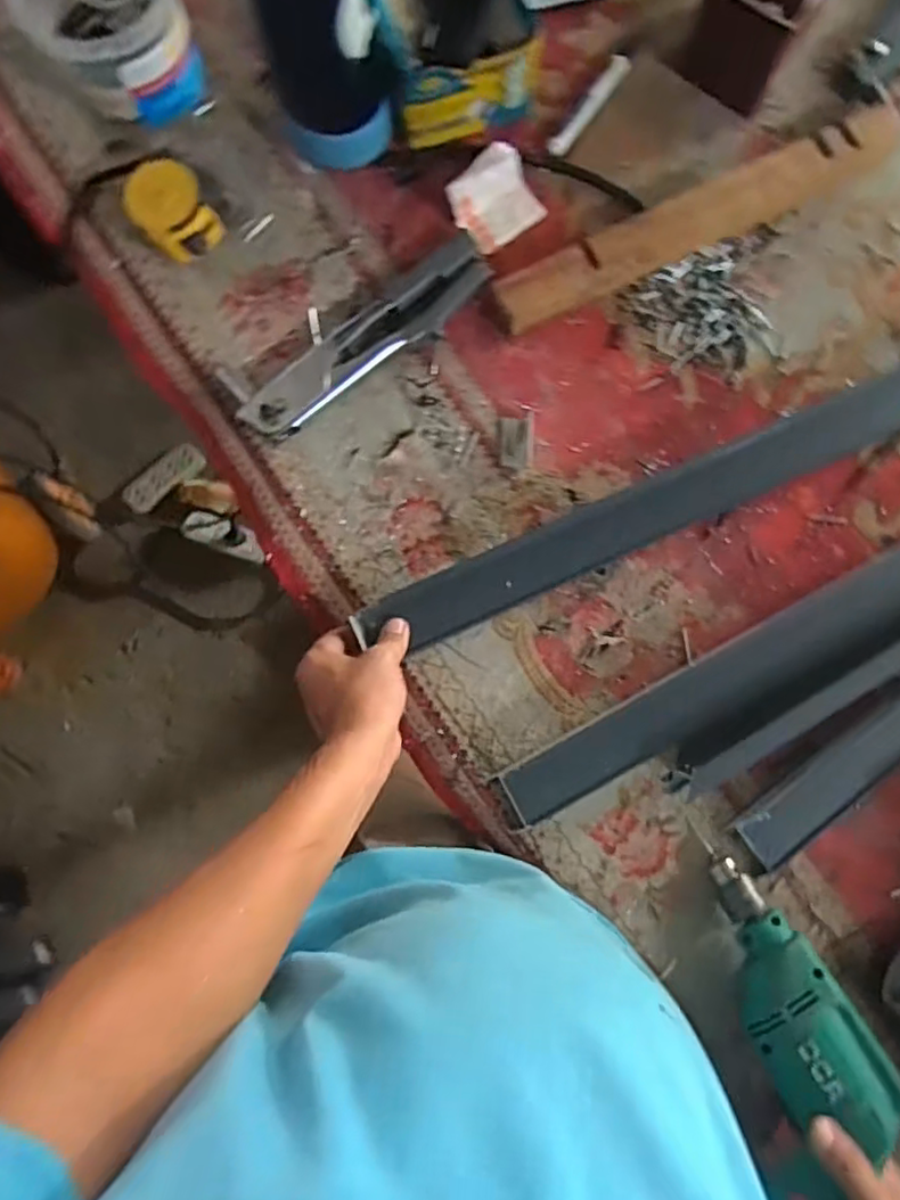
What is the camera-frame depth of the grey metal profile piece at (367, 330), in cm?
60.0
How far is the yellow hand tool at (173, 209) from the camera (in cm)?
57.1
